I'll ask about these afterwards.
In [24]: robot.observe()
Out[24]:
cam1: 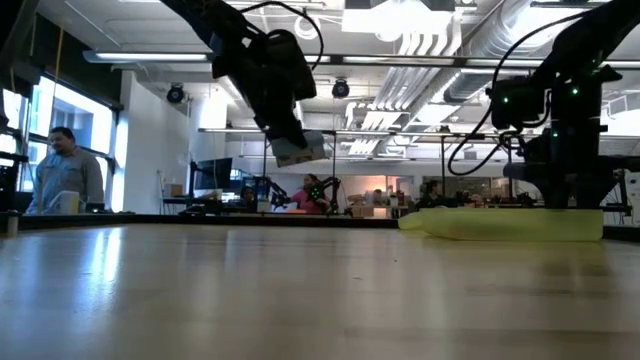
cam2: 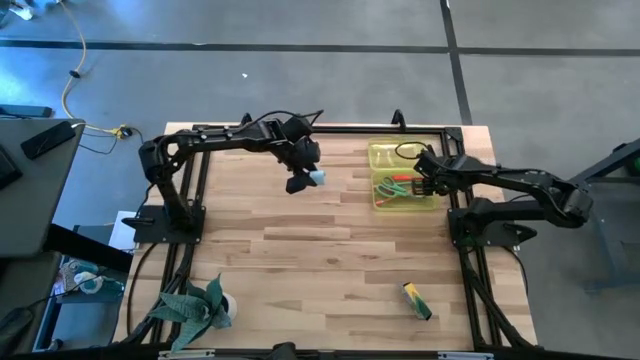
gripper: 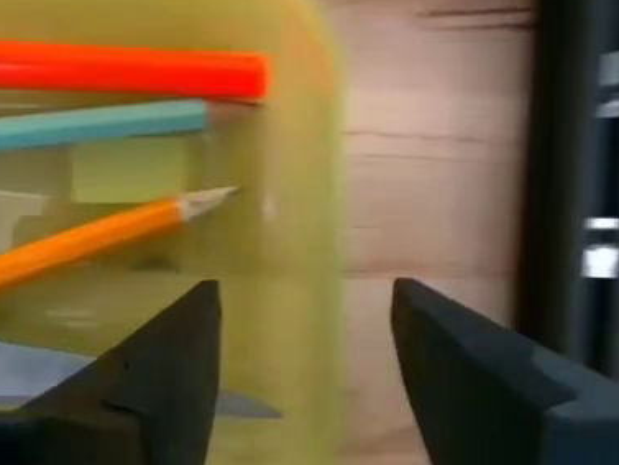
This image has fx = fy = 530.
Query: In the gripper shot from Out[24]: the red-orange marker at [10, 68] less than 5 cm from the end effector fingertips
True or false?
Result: false
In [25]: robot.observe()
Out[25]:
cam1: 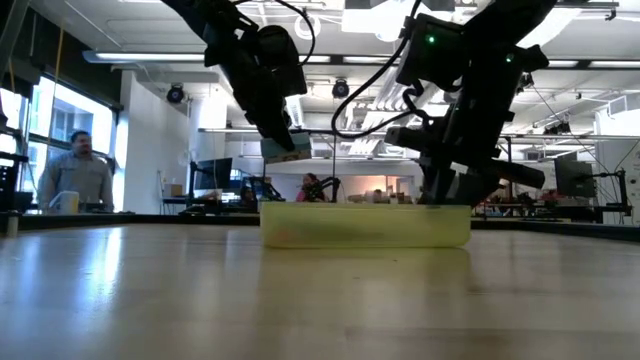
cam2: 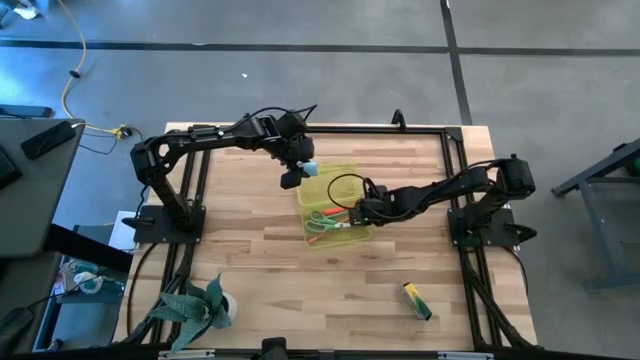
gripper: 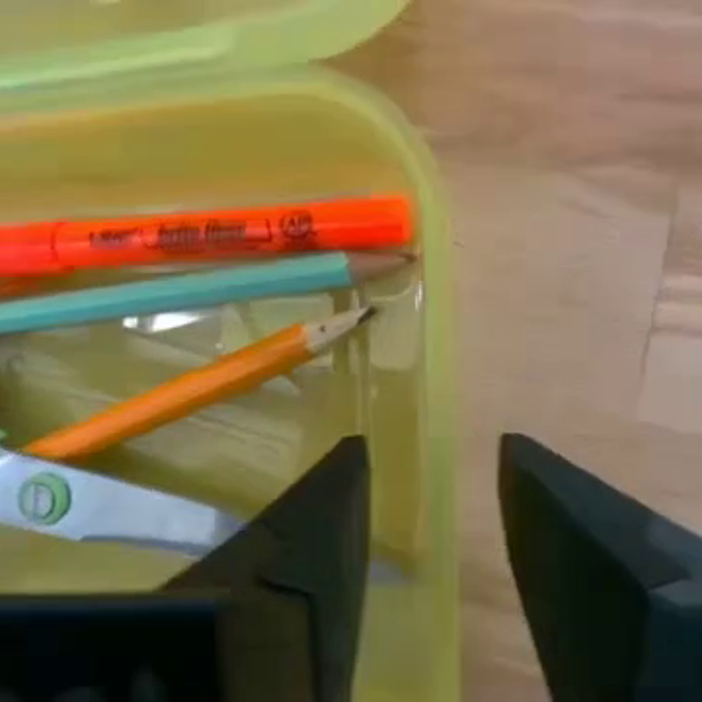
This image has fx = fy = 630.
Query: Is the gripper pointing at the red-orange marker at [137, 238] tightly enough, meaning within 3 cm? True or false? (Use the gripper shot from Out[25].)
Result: false
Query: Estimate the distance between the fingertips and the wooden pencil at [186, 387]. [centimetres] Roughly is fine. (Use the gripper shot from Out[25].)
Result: 6 cm away.
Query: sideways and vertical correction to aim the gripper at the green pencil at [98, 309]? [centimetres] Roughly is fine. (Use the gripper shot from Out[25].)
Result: 7 cm left and 2 cm up to line up with the green pencil at [98, 309].
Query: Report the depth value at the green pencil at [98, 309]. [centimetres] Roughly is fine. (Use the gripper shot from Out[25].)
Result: The depth is 14 cm.
